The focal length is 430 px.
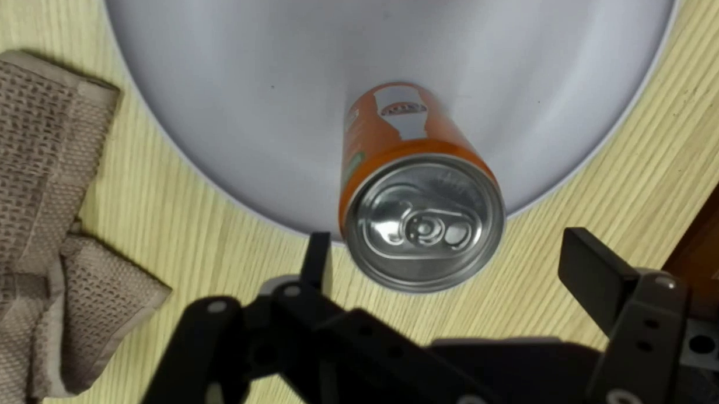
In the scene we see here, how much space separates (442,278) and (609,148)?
15.9 centimetres

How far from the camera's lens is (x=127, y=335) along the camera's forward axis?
29.2 cm

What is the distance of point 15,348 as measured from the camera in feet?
0.792

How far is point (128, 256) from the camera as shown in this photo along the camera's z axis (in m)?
0.267

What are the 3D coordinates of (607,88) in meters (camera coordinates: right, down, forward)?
(0.130, -0.059, 0.221)

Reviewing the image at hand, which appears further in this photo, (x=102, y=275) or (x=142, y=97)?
(x=102, y=275)

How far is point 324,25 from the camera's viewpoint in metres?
0.211

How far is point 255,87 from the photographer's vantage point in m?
0.223

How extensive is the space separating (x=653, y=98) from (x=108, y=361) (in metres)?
0.364

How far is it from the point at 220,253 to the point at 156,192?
0.174 feet

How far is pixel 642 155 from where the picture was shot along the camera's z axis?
9.76 inches

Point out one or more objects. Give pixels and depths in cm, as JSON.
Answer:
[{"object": "table", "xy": [181, 244], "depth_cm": 26.5}, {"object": "towel", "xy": [41, 162], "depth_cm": 22.6}, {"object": "plate", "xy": [251, 122], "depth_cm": 23.0}]

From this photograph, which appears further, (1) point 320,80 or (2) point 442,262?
(1) point 320,80

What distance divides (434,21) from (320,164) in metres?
0.096

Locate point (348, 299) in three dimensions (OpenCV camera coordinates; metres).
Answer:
(-0.007, 0.065, 0.285)

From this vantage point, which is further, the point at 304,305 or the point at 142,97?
the point at 142,97

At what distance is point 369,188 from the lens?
136 millimetres

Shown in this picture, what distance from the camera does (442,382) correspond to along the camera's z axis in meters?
0.073
